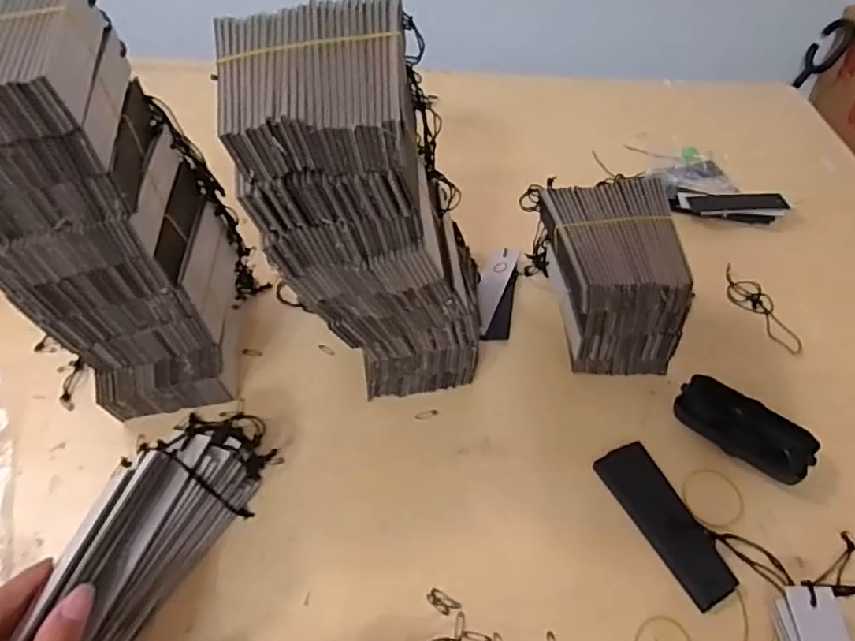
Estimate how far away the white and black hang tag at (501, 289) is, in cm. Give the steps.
Edges: (502, 248), (489, 341)
Physical size ≈ 9.8 cm
Apparent size = √((502 - 489)² + (341 - 248)²) = 94 px
Focal length ≈ 600 px
Distance from the camera = focal length · physical size / apparent size = 600 · 9.8 / 94 = 62.6 cm
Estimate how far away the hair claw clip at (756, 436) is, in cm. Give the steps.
Edges: (678, 393), (814, 465)
Physical size ≈ 12.9 cm
Apparent size = √((814 - 678)² + (465 - 393)²) = 154 px
Distance from the camera = focal length · physical size / apparent size = 600 · 12.9 / 154 = 50.3 cm
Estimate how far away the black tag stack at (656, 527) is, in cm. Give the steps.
Edges: (612, 449), (724, 600)
Physical size ≈ 14.1 cm
Apparent size = √((724 - 612)² + (600 - 449)²) = 188 px
Distance from the camera = focal length · physical size / apparent size = 600 · 14.1 / 188 = 45.0 cm
